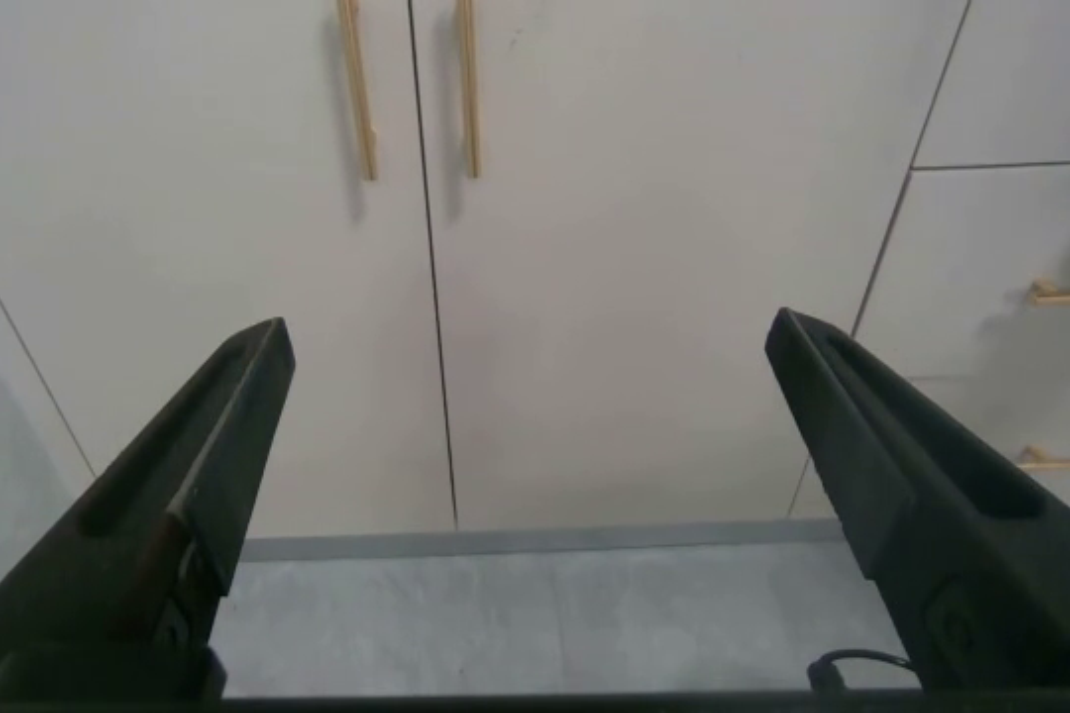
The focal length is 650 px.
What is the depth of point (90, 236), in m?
0.56
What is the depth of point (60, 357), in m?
0.63
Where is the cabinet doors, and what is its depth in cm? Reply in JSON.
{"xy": [666, 258], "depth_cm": 57.7}
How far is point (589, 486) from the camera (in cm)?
74.7
